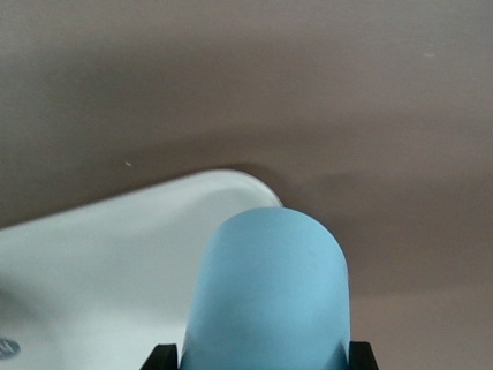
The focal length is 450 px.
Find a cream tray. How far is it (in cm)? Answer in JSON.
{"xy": [93, 259], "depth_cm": 25.8}
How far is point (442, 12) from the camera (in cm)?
21.5
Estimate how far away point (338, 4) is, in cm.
21.3
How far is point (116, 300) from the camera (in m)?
0.268
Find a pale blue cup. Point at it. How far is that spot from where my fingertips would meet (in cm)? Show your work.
Where the fingertips would meet: at (263, 362), depth ≈ 16.4 cm
Pale blue cup: at (266, 316), depth ≈ 14.1 cm
Forward = object depth - fingertip depth = 14.1 - 16.4 = -2.3 cm
Right of the fingertips ≈ 0.2 cm
Down from the fingertips ≈ -2.4 cm
Distance = √(forward² + right² + down²) = √((-2.3)² + 0.2² + (-2.4)²) = 3.3 cm
